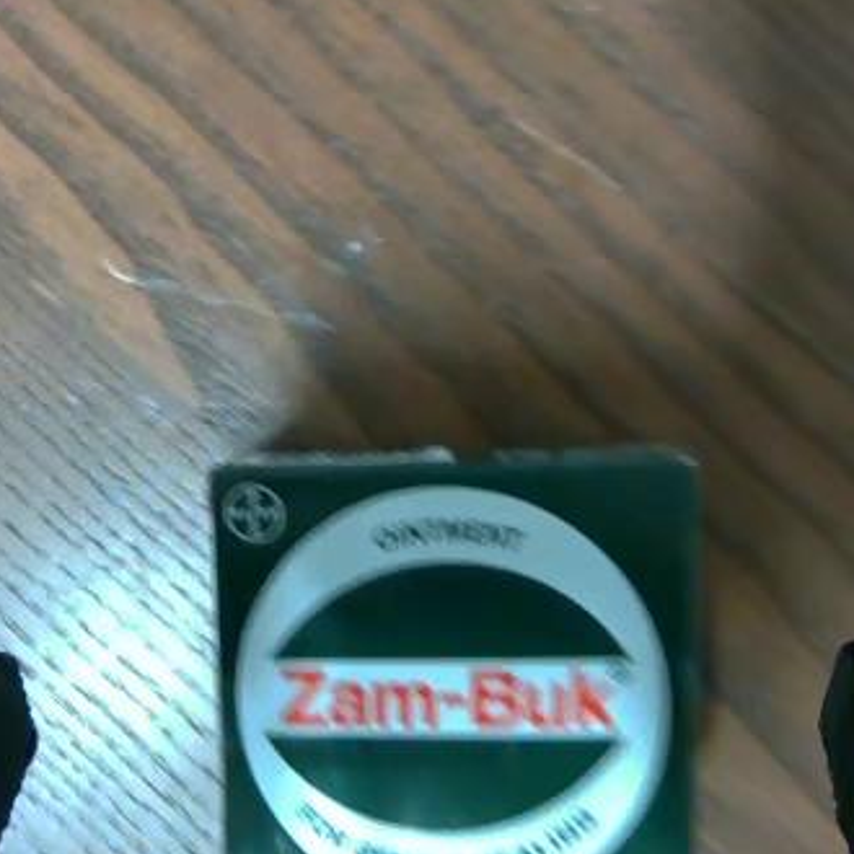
1. Along the approach axis only, how far from the fingertips to the green square Zam-Buk box at pixel <459, 599>? Give it in m.
0.016
2. Lateral offset, tool tip to the green square Zam-Buk box at pixel <459, 599>? Give it in m. Count right as positive.
0.008
